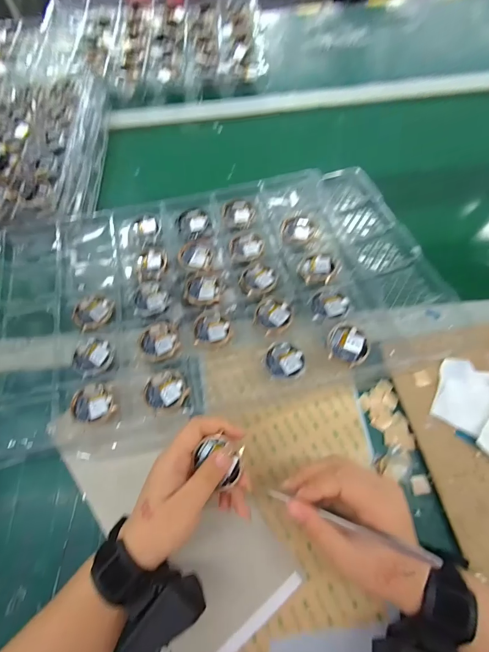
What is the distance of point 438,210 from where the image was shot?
2.598 ft

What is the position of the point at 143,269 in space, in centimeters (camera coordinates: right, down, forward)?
(-13.2, -7.1, 39.9)

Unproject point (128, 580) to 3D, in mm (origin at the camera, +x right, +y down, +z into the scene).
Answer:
(-89, 196, 226)

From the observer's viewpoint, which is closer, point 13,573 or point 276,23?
point 13,573

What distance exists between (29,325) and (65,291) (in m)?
0.059

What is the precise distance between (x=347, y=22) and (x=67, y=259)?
75.8cm

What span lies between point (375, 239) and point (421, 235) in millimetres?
505

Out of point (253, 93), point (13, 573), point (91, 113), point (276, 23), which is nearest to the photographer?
point (13, 573)

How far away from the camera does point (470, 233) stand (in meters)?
0.775

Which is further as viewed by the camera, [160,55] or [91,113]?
[160,55]

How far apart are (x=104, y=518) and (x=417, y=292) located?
0.425 metres

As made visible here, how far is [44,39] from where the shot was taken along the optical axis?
64.6 cm

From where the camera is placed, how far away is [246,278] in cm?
39.2

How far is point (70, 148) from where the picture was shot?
464 mm

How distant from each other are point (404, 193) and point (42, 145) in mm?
784

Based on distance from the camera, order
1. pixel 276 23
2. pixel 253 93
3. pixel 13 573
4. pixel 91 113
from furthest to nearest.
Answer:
pixel 276 23, pixel 253 93, pixel 91 113, pixel 13 573

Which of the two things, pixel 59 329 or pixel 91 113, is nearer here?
pixel 59 329

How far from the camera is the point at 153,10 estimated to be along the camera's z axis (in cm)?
67.5

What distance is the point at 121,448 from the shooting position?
12.63 inches

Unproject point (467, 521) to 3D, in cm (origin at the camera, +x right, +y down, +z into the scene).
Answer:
(20.4, 18.1, 28.9)

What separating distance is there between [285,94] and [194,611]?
735mm

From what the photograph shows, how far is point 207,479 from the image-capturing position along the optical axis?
0.241 meters

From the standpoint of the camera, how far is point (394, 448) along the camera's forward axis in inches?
12.40
